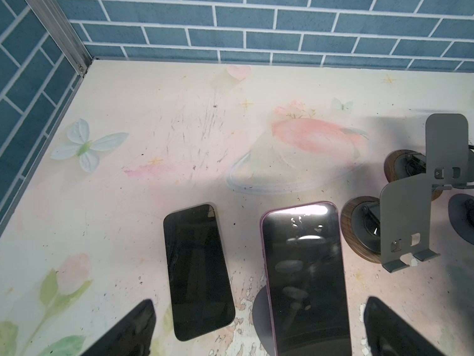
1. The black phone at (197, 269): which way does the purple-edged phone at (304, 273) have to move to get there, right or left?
Left
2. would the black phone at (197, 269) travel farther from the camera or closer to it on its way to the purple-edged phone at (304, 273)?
Closer
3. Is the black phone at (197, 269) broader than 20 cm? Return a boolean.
False
